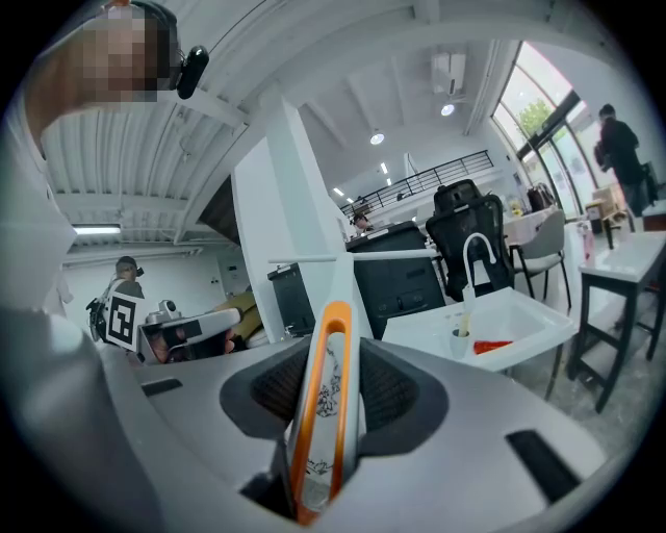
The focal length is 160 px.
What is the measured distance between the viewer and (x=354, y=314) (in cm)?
11.2

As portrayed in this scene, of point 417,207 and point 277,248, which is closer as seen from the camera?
point 277,248

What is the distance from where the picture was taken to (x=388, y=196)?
17.457 ft

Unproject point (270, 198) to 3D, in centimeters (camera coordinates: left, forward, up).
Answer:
(75.0, 171.8, 78.6)

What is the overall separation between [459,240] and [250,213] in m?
1.858

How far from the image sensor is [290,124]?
0.816 meters

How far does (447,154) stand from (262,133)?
5.777 metres

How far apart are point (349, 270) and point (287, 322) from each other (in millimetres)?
1298

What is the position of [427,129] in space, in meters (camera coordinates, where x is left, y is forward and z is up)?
(-3.195, 3.856, 4.567)

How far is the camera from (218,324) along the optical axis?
172 millimetres

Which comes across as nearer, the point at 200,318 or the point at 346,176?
the point at 200,318

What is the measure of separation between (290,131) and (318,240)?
74.7cm

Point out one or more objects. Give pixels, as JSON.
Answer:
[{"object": "squeegee", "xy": [325, 396]}]

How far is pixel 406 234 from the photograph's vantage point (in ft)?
2.938

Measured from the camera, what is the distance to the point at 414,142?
4192mm

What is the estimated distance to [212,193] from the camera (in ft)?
5.559

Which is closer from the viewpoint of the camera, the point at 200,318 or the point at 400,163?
the point at 200,318

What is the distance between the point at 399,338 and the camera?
68.2cm
